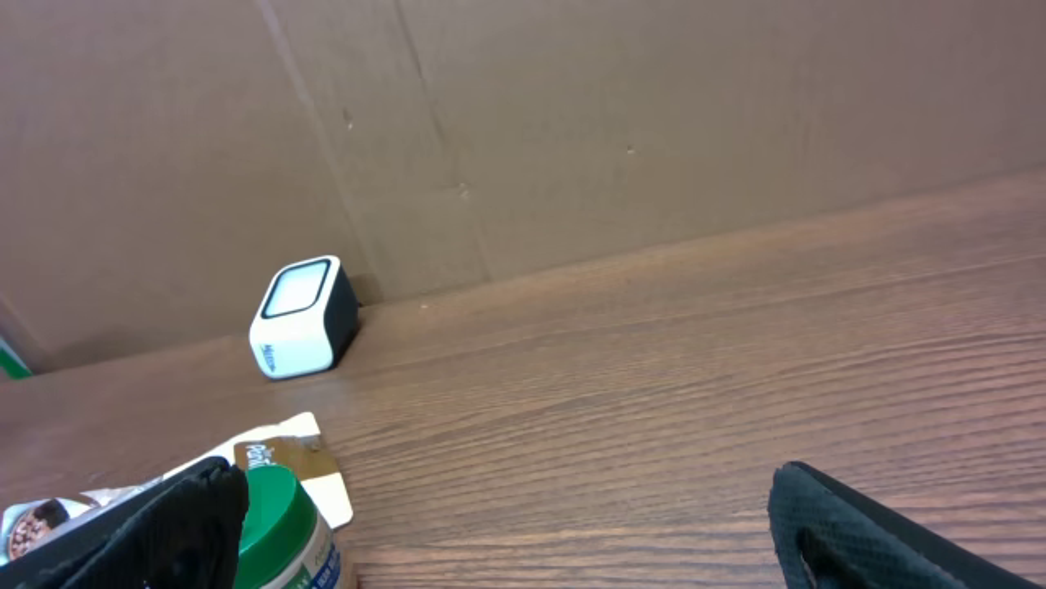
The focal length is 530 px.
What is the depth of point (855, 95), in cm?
51.4
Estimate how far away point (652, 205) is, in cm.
59.4
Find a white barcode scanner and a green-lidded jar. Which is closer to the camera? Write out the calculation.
White barcode scanner: pixel (303, 328), depth ≈ 54.8 cm
Green-lidded jar: pixel (288, 550), depth ≈ 25.4 cm
Compare the depths: 25.4 < 54.8
Closer: green-lidded jar
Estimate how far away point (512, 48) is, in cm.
53.9
